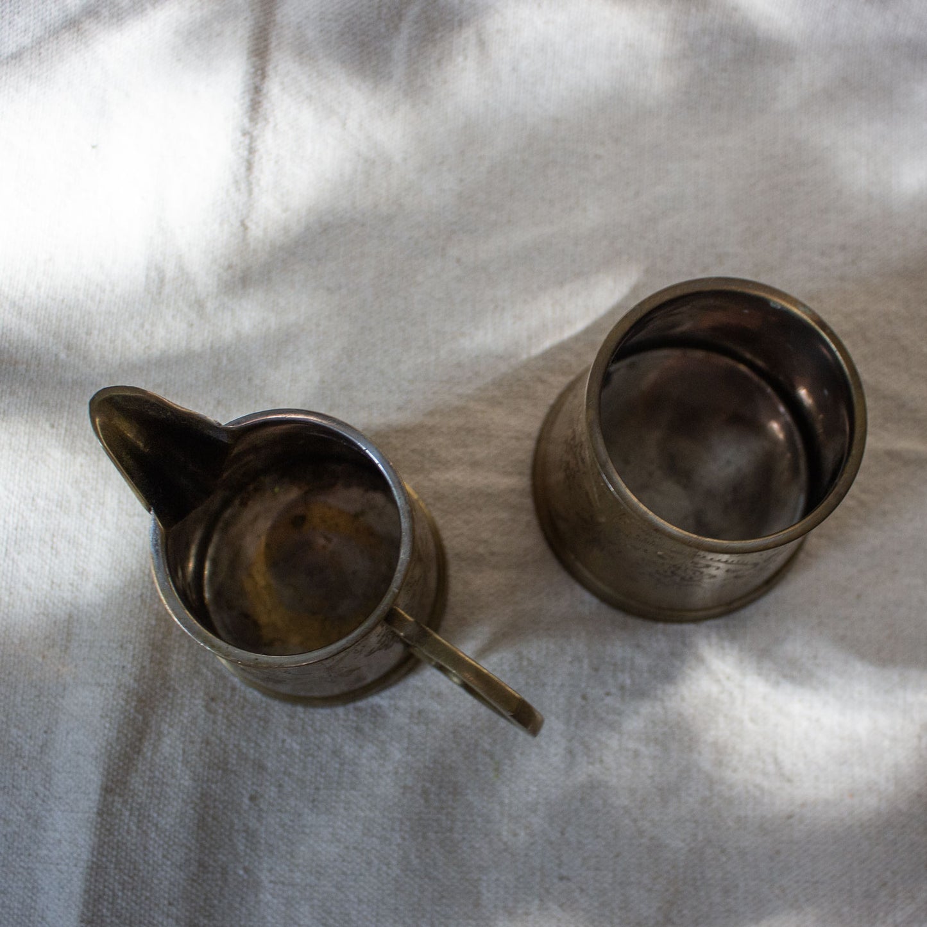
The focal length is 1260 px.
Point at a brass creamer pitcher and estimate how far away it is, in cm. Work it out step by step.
Pixel: (290, 550)
Edge pixels: (93, 398), (535, 731)
Apparent size = √((535 - 93)² + (731 - 398)²) = 553 px
Physical size ≈ 13.0 cm
Distance = focal length · physical size / apparent size = 1260 · 13.0 / 553 = 29.6 cm
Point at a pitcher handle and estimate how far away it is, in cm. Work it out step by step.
Pixel: (466, 671)
Edge pixels: (387, 614), (539, 729)
Apparent size = √((539 - 387)² + (729 - 614)²) = 191 px
Physical size ≈ 3.9 cm
Distance = focal length · physical size / apparent size = 1260 · 3.9 / 191 = 25.7 cm
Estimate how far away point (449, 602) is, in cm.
31.4
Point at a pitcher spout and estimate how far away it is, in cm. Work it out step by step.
Pixel: (160, 450)
Edge pixels: (97, 392), (208, 494)
Apparent size = √((208 - 97)² + (494 - 392)²) = 151 px
Physical size ≈ 3.2 cm
Distance = focal length · physical size / apparent size = 1260 · 3.2 / 151 = 26.7 cm
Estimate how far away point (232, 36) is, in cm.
33.8
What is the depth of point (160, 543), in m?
0.267
